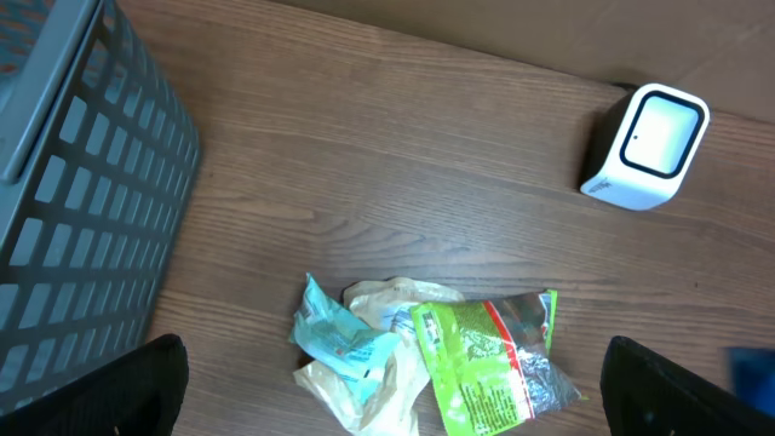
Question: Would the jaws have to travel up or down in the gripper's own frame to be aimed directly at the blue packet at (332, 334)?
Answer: down

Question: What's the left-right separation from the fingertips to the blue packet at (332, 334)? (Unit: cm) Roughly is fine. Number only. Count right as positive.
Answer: -6

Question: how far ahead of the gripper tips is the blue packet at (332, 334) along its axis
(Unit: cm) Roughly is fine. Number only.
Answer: 22

